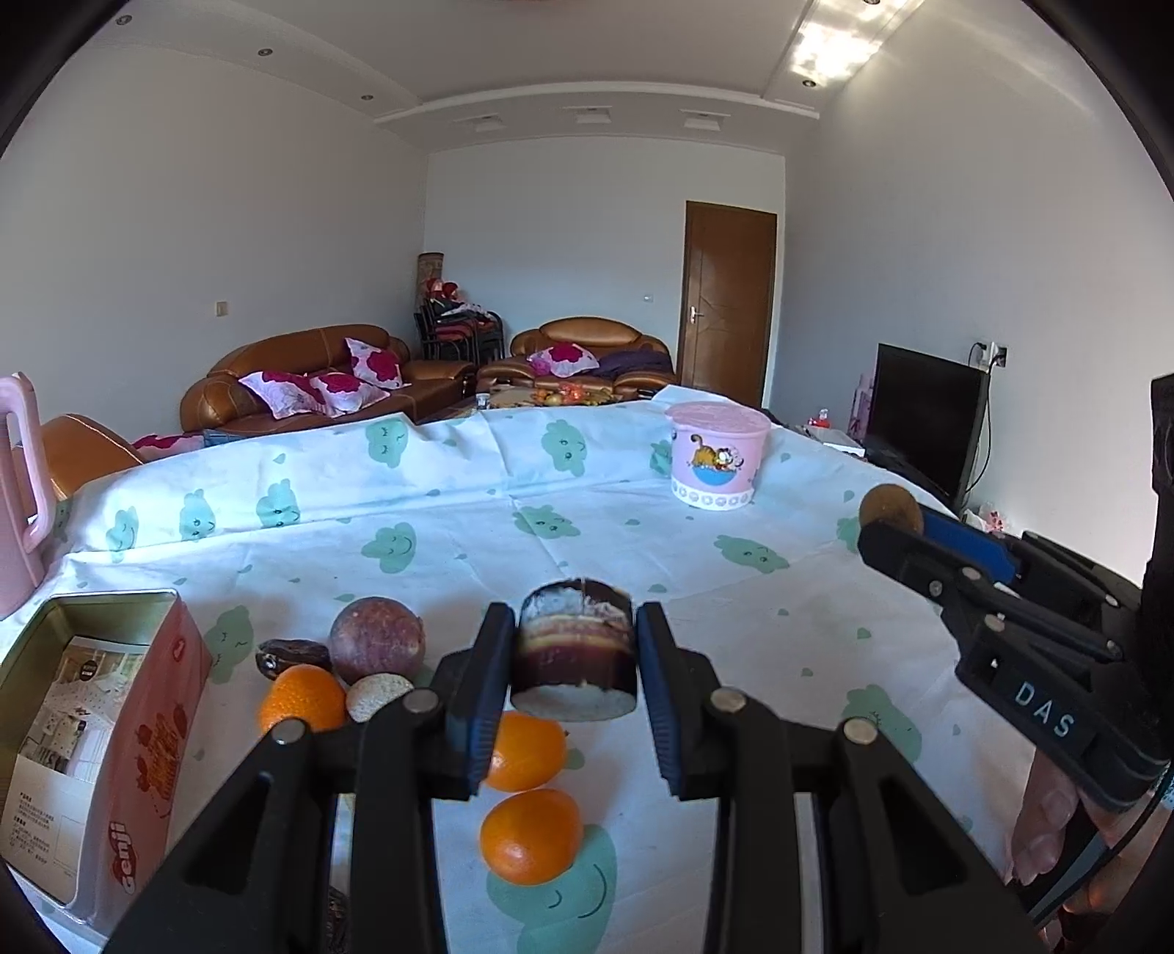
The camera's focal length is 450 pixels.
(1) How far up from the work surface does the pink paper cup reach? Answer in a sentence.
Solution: I'd say 3.2 inches.
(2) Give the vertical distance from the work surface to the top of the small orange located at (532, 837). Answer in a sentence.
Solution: It reaches 1.2 inches.
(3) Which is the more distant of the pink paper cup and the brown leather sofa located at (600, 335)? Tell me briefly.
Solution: The brown leather sofa, I'd say.
